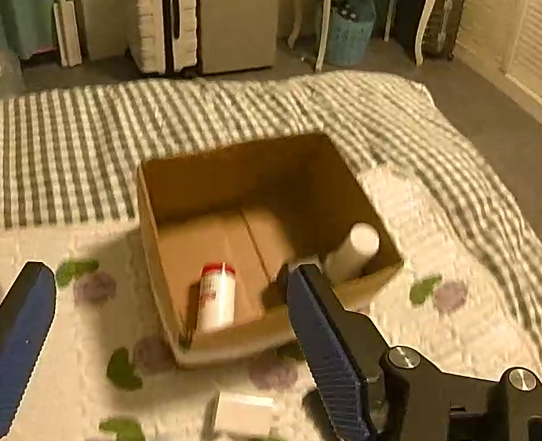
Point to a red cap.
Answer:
(218,268)

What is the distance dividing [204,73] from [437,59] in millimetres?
1465

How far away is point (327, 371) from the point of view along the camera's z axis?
0.10 metres

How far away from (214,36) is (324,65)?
648 mm

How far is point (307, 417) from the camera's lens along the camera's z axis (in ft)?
1.31

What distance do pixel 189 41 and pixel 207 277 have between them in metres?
1.71

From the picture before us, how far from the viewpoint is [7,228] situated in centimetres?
44.5

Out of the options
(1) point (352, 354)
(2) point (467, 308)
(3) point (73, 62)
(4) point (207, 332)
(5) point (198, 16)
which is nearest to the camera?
(1) point (352, 354)

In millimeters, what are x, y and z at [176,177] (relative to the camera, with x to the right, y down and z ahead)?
(-98, -44, 449)

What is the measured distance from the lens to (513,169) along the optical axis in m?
1.79

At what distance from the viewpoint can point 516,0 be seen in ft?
6.52

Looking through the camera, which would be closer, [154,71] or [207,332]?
[207,332]

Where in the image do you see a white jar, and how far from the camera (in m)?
(355, 245), 0.420 m

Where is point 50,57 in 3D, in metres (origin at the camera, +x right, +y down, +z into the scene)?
(-1.200, -0.892, 2.088)

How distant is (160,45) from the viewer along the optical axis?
1825 mm

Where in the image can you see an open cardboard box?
(344,170)

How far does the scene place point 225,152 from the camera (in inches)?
17.93

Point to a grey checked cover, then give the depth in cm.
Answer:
(15, 155), 51.5 cm

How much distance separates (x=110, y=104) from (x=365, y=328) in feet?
1.99

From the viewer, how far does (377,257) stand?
0.44 metres

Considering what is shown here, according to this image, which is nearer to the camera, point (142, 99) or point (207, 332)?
point (207, 332)
